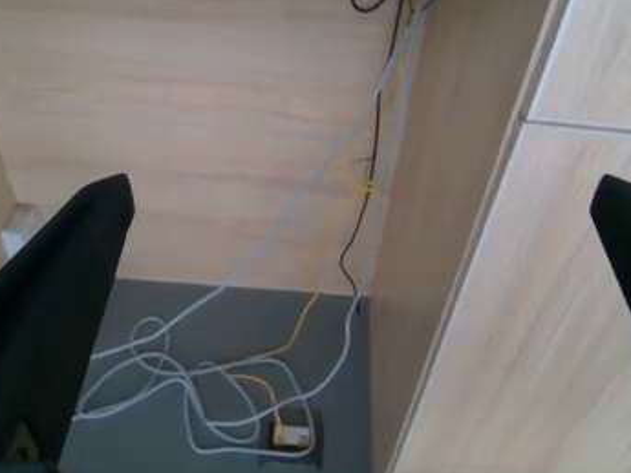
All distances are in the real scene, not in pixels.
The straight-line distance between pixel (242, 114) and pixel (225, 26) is 0.159 meters.
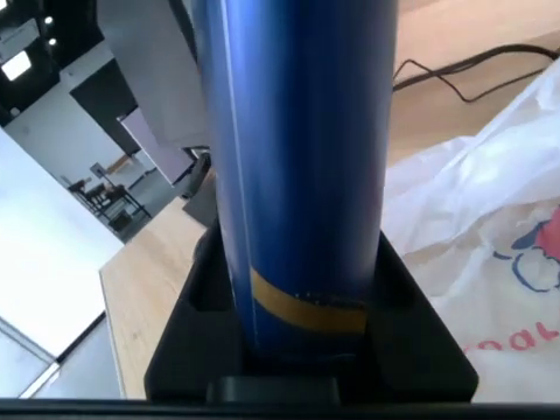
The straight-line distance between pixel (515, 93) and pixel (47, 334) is 3.413 meters.
